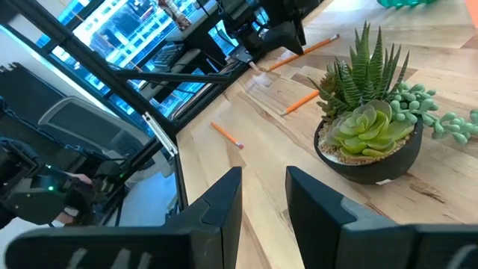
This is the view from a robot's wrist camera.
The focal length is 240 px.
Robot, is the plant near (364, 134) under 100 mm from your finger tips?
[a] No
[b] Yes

[a]

